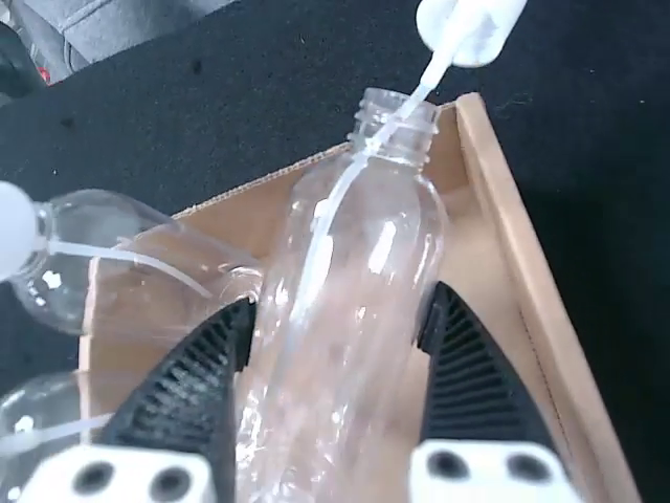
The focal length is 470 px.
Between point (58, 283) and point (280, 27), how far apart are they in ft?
0.622

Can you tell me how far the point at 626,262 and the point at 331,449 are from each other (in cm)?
10.9

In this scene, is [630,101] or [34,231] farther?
[630,101]

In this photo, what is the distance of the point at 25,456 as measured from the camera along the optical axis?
109 mm

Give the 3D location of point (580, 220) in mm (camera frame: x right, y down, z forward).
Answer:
(85, -8, 161)

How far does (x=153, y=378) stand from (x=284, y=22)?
0.707ft

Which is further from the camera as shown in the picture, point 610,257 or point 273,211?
point 273,211

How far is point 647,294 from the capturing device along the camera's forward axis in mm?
147

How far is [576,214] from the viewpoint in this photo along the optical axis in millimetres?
162

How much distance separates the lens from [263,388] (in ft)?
0.392

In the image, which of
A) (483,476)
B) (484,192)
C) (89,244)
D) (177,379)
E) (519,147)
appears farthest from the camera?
(519,147)

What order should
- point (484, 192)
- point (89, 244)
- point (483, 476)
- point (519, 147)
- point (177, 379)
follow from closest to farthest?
point (483, 476), point (177, 379), point (89, 244), point (484, 192), point (519, 147)

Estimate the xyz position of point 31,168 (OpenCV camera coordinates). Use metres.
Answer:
(-0.195, -0.051, 0.312)

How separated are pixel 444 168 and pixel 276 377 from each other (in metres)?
0.098

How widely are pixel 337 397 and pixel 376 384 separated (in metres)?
0.010

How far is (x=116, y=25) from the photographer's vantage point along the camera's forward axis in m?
0.413

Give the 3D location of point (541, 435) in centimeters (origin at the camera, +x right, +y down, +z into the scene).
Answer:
(3.8, 3.4, 8.5)

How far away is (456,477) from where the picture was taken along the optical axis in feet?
0.252

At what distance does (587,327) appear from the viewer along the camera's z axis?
151 millimetres

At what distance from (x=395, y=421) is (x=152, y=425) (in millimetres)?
100

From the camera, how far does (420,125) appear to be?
0.116 meters

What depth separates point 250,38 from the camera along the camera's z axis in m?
0.262

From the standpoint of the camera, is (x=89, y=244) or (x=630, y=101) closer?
(x=89, y=244)
